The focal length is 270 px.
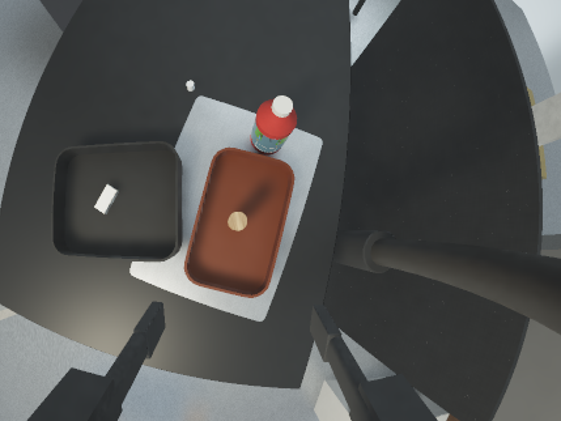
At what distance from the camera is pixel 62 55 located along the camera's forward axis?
441 mm

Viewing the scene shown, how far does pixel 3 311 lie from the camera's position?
36.86 inches

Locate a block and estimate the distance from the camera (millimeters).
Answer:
(106, 199), 441 millimeters

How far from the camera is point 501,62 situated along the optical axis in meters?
0.428

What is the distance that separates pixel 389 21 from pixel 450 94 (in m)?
0.617

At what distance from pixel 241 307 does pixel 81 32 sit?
30.20 inches

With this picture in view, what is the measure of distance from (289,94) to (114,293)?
21.43 inches

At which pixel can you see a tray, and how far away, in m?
(250, 246), 0.505 m

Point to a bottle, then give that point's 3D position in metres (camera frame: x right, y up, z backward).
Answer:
(273,124), at (-0.008, 0.130, -0.404)

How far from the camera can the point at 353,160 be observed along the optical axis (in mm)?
1269

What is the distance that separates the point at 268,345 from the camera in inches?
19.79

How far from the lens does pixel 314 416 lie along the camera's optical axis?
1448 mm

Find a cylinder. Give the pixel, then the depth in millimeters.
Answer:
(237, 221), 423 millimeters

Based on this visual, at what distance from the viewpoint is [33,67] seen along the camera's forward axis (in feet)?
3.901

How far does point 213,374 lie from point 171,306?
0.551 ft

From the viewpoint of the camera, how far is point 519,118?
400 millimetres

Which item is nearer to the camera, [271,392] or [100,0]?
[100,0]

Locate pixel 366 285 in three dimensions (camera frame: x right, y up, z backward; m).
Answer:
(0.319, -0.273, -0.947)

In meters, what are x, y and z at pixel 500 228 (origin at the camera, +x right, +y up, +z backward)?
(0.460, -0.047, -0.446)
